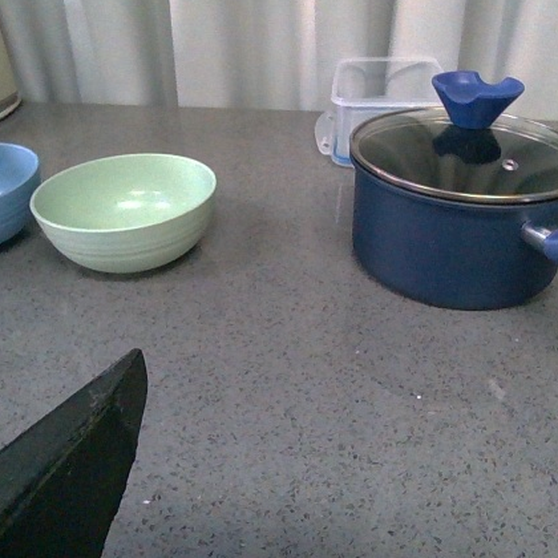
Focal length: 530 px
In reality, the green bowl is 4.6 in wide.
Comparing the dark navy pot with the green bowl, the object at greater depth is the green bowl.
